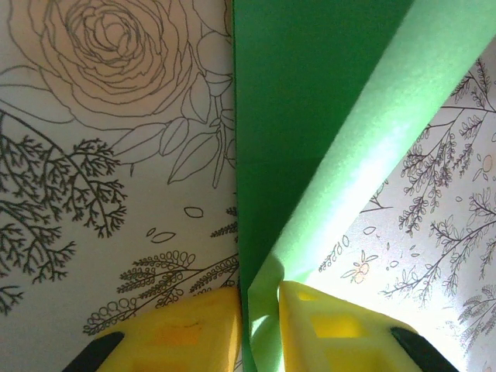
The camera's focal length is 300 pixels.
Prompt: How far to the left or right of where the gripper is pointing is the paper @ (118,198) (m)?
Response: 0.034m left

